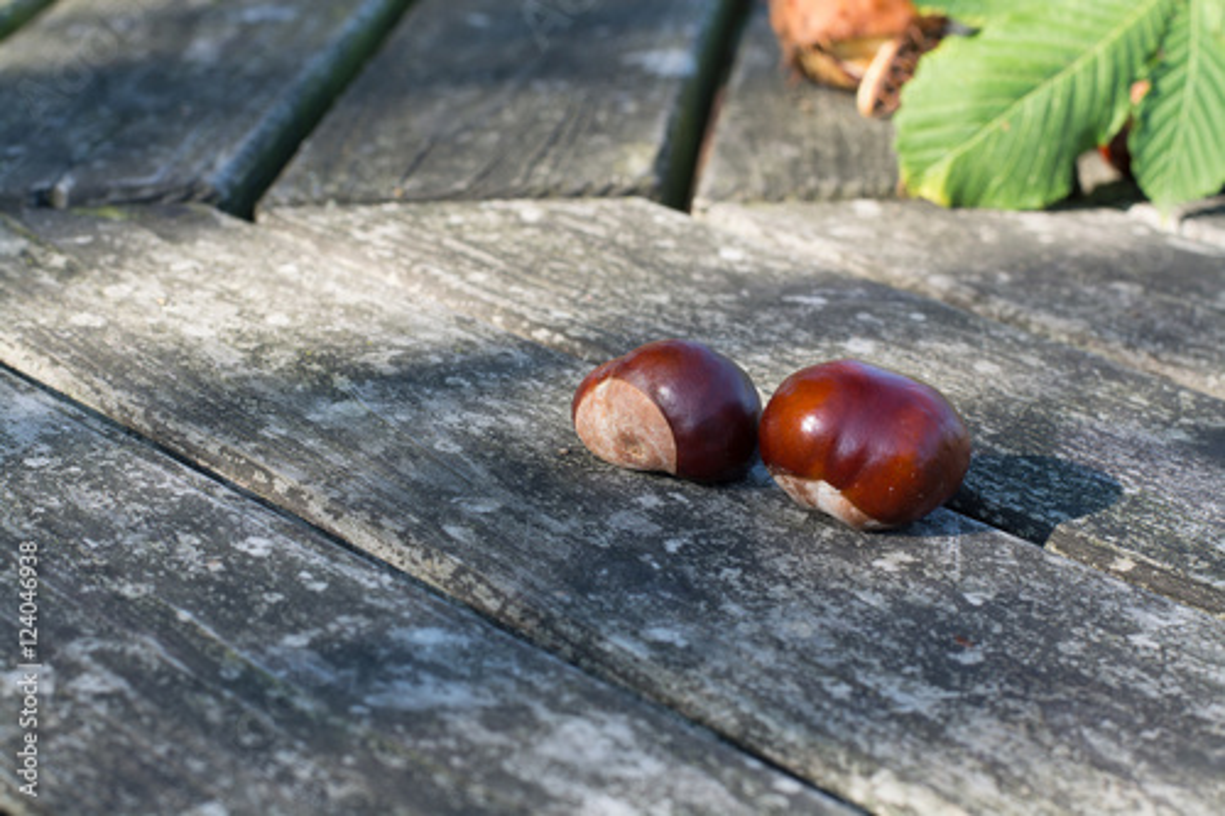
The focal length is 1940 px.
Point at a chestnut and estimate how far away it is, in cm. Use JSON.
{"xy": [863, 444], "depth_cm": 28.6}
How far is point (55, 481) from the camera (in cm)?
28.7
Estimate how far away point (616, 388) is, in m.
0.299
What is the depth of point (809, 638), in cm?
26.5
